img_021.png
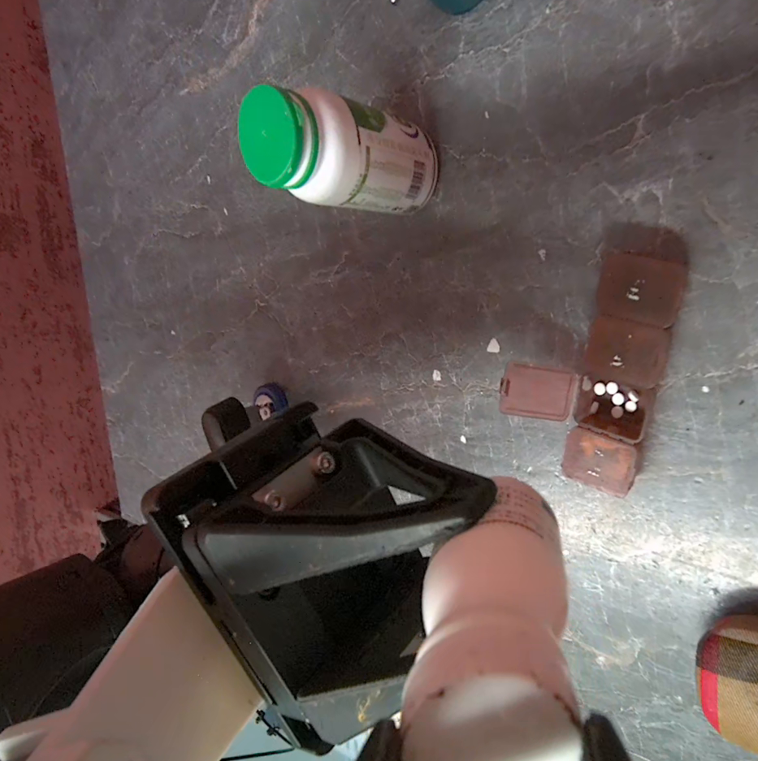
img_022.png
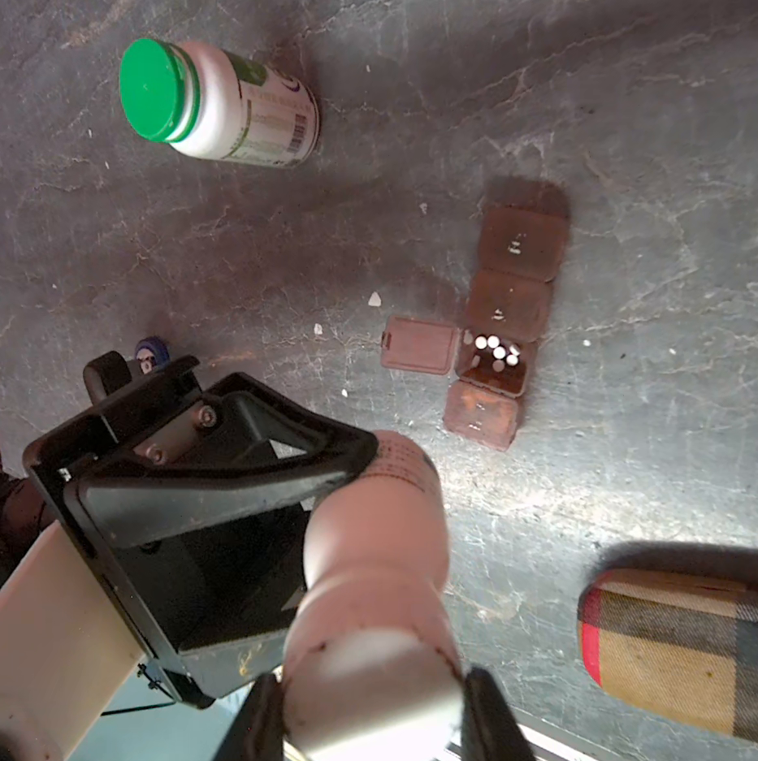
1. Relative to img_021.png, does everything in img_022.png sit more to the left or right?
left
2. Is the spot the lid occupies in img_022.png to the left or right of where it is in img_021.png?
left
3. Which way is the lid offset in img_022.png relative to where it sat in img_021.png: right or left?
left
